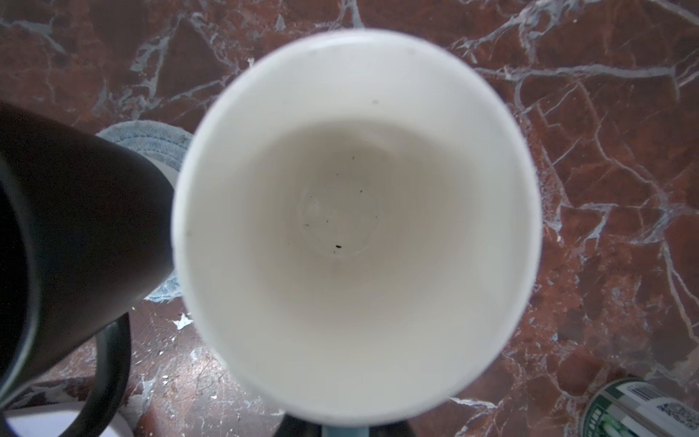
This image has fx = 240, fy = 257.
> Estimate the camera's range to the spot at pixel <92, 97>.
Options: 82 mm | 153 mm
153 mm
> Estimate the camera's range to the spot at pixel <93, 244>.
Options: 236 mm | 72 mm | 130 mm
72 mm
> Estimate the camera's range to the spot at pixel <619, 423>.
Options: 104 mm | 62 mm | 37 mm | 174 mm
174 mm
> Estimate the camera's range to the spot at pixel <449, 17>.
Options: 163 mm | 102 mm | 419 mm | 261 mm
163 mm
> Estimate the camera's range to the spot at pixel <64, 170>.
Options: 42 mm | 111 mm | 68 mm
68 mm
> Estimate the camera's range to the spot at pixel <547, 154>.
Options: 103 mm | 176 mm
176 mm
